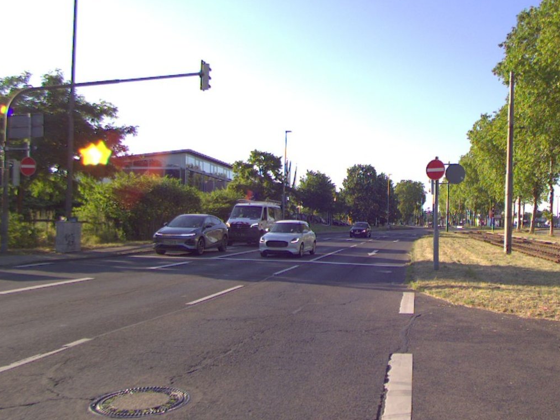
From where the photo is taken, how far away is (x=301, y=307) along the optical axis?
9288 millimetres

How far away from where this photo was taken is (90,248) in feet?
76.1

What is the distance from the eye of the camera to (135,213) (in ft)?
101

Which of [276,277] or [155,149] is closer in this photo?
[276,277]

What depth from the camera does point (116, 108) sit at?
2649 cm

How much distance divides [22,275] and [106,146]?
36.2 feet

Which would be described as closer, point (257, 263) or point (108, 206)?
point (257, 263)

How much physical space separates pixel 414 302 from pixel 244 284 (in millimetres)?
4026

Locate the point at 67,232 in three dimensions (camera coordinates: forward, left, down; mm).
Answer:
(21540, 7824, 835)

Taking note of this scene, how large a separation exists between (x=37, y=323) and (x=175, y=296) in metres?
2.98

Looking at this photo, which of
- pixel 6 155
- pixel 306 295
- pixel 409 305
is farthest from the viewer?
pixel 6 155

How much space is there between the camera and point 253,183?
5661cm

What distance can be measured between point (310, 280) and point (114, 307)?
550cm

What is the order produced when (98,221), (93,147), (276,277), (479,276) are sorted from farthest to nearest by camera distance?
(98,221), (93,147), (276,277), (479,276)

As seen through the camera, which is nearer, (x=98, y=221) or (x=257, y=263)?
(x=257, y=263)

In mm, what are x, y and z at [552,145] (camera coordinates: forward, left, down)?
(51319, -26643, -6101)

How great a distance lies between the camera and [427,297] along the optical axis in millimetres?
10763

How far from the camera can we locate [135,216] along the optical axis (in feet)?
102

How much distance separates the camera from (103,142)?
76.8 ft

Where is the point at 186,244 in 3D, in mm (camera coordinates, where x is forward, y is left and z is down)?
(22455, 3639, 1321)

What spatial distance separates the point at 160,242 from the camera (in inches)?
893

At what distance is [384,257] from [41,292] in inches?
574

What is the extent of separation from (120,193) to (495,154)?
58590 millimetres
